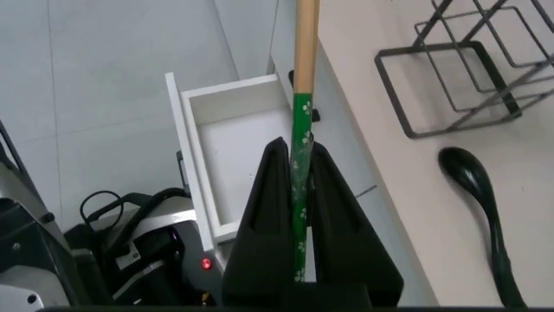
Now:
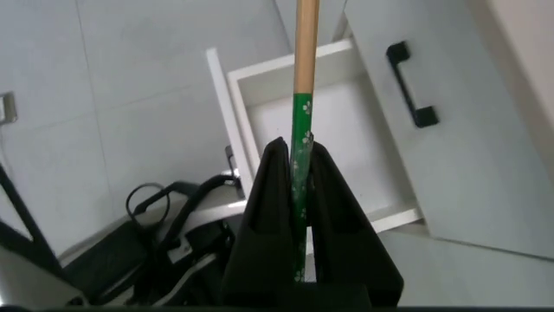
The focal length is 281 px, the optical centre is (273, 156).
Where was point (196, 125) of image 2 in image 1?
[154, 149]
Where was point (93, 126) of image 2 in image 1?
[52, 147]
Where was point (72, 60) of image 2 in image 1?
[39, 87]
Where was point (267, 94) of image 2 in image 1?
[215, 113]
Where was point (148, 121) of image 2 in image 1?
[109, 145]
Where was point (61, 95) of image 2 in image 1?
[23, 118]
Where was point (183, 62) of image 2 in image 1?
[147, 95]
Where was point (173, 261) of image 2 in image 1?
[121, 267]
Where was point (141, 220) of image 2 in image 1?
[94, 225]
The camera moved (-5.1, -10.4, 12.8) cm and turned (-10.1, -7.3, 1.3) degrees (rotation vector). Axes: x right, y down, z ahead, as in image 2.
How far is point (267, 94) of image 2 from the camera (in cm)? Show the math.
Same point in image 1: (215, 113)
Lens distortion: small
With the camera's turn undone = (215, 113) rotated by (10.1, 7.3, -1.3) degrees = (248, 63)
Parallax in y = 63 − 94 = -31 px
Pixels from centre = 63 − 156 = -93 px
Depth = (focal length × move down − pixels from centre × move ahead) ÷ parallax = (281 × (-10.4) − (-93) × 12.8) ÷ (-31) = (-2922.4 − (-1190.4)) ÷ (-31) = -1732 ÷ (-31) = 55.9 cm
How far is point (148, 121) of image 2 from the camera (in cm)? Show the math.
Same point in image 1: (109, 145)
Lens distortion: small
With the camera's turn undone = (109, 145) rotated by (10.1, 7.3, -1.3) degrees = (150, 100)
Parallax in y = 100 − 121 = -21 px
Pixels from centre = 100 − 156 = -56 px
Depth = (focal length × move down − pixels from centre × move ahead) ÷ parallax = (281 × (-10.4) − (-56) × 12.8) ÷ (-21) = (-2922.4 − (-716.8)) ÷ (-21) = -2205.6 ÷ (-21) = 105.0 cm
